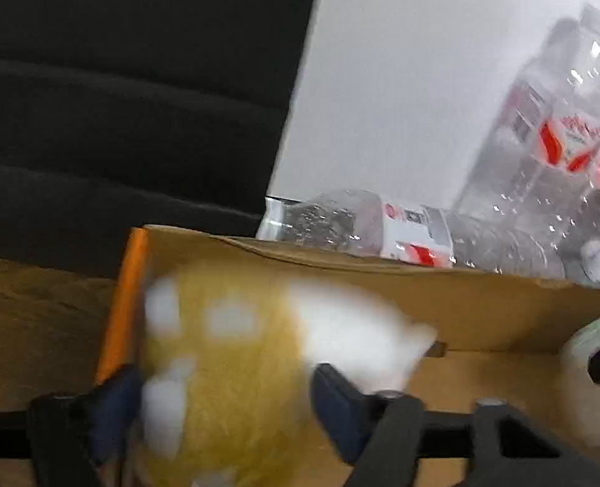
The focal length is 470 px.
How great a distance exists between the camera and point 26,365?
0.671 ft

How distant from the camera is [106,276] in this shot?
0.26m

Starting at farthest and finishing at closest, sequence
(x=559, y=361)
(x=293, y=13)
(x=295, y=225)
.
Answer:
(x=559, y=361) > (x=295, y=225) > (x=293, y=13)

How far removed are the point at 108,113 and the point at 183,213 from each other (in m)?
0.07

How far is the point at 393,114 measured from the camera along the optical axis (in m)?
0.34

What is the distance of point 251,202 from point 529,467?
0.19 metres

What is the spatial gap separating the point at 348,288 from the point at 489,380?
0.416 ft

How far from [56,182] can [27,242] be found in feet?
0.17

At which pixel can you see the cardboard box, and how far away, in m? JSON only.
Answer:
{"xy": [511, 301], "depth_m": 0.263}

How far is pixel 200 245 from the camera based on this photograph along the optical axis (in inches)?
8.15

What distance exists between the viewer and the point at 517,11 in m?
0.28

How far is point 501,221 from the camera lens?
1.156 feet

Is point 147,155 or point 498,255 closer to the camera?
point 147,155

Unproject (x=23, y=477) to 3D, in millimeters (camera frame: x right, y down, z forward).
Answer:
(-119, 104, 161)

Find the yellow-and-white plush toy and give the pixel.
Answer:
(229,377)

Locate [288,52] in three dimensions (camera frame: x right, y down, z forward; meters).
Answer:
(-0.003, -0.080, 0.185)

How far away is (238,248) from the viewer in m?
0.21

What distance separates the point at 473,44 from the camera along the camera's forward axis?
0.30 meters

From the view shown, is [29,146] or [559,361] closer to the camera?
[29,146]
